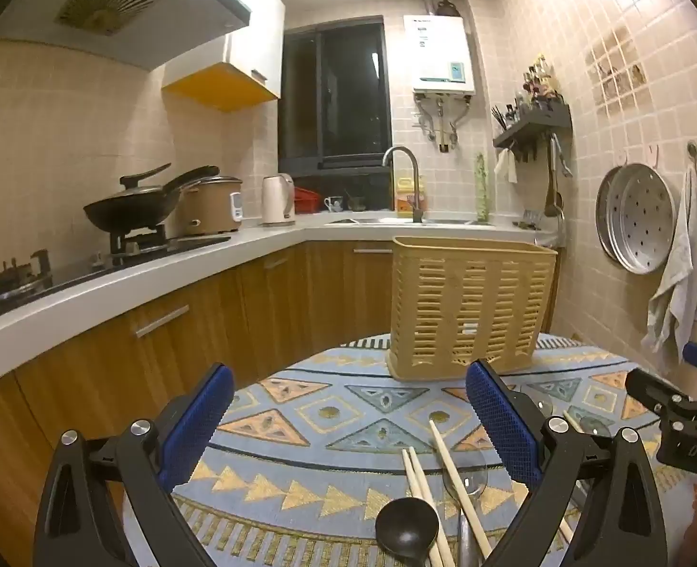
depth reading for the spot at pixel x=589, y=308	74.0 cm
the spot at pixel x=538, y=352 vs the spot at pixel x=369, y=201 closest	the spot at pixel x=538, y=352
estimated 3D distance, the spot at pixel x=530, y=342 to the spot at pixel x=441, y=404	14.2 cm
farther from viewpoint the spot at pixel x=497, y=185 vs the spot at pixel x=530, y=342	the spot at pixel x=497, y=185
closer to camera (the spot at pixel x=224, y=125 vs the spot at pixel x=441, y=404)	the spot at pixel x=441, y=404
